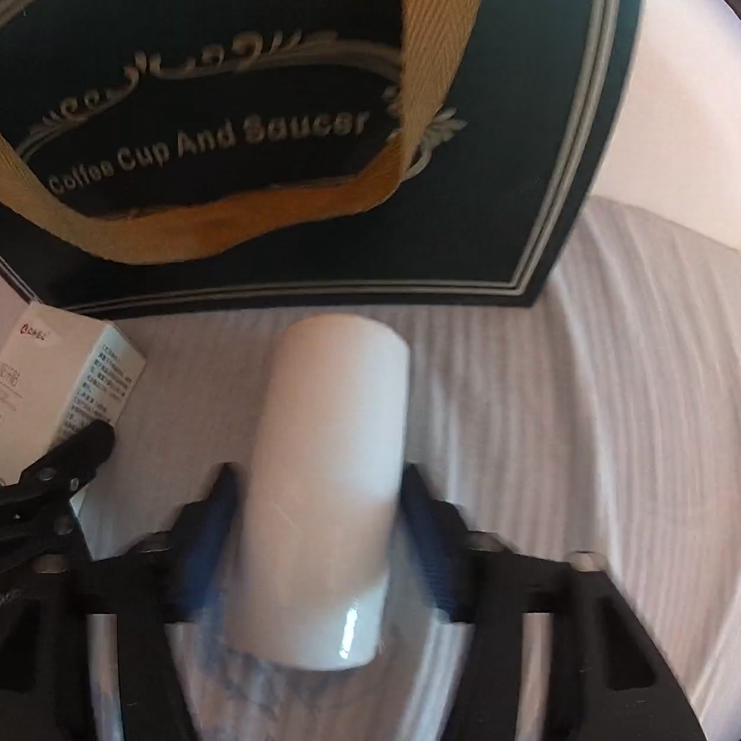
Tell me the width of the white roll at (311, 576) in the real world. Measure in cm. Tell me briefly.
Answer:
The estimated width of the white roll at (311, 576) is 4.2cm.
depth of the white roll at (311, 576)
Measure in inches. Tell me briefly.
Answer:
The camera sees the white roll at (311, 576) at a depth of 3.1in.
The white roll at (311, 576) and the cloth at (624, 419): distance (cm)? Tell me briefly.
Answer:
The Euclidean distance from the white roll at (311, 576) to the cloth at (624, 419) measures 14.0cm.
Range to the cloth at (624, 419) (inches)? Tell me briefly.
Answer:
Looking through the camera, the cloth at (624, 419) is about 4.5in away.
